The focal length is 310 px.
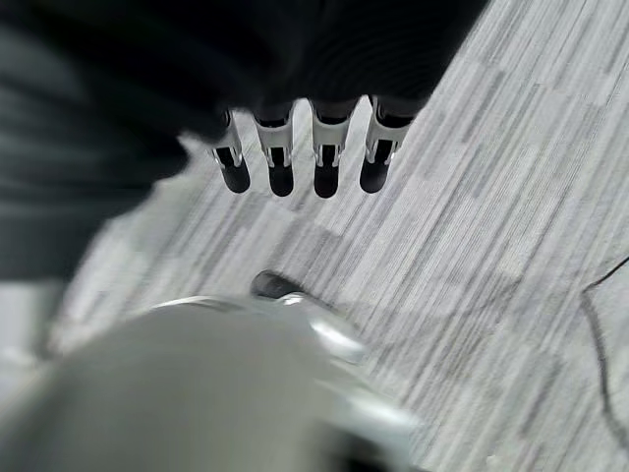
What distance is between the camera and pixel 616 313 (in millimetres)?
514

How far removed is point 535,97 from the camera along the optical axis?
614 mm

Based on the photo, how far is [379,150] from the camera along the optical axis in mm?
145

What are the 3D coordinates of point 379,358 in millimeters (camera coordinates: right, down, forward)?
(151, 201, 579)

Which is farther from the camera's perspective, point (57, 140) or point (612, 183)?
point (612, 183)

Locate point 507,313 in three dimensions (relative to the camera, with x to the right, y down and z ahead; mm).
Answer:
(370, 111, 550)

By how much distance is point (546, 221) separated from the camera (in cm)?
56.5

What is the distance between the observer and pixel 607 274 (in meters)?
0.528

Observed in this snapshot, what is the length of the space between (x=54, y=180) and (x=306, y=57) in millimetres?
67

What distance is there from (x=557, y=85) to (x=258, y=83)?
0.803 metres

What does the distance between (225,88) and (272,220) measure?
1.955ft

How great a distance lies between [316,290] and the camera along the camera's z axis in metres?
0.624

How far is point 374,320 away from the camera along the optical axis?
592mm

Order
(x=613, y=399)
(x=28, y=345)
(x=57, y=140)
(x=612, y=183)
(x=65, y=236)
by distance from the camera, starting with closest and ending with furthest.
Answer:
(x=57, y=140) < (x=65, y=236) < (x=28, y=345) < (x=613, y=399) < (x=612, y=183)

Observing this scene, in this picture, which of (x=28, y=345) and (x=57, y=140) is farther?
(x=28, y=345)

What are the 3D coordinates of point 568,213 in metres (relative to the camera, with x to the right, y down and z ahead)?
(0.490, -0.067, 0.561)

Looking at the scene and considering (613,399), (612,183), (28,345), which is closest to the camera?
(28,345)

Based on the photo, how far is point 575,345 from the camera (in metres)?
0.519

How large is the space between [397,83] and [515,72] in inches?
30.03

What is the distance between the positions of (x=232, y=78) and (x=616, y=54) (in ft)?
2.989

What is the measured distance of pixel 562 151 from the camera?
58.4cm

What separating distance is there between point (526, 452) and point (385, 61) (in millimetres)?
676
